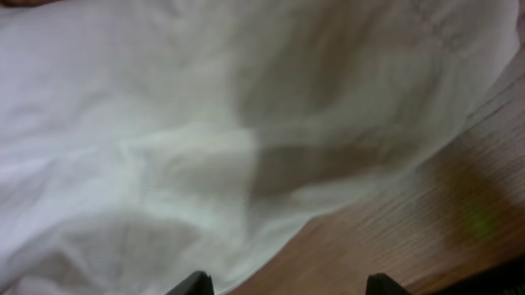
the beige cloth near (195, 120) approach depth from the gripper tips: 10 centimetres
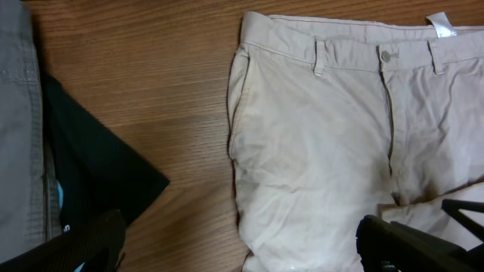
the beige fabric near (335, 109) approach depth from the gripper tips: 27 centimetres
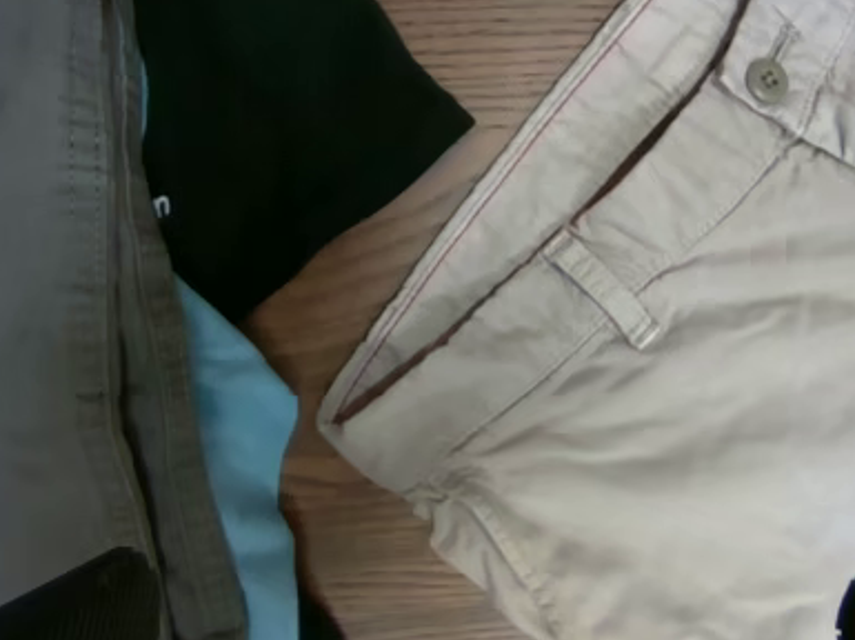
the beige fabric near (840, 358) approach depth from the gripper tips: 19 centimetres
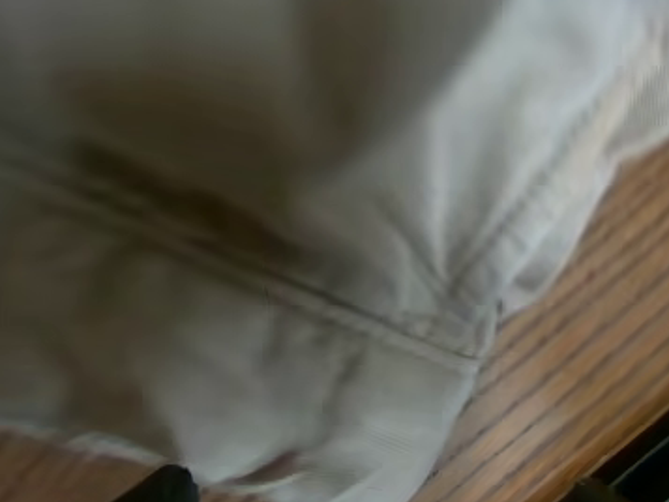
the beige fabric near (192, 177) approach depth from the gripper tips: 2 centimetres
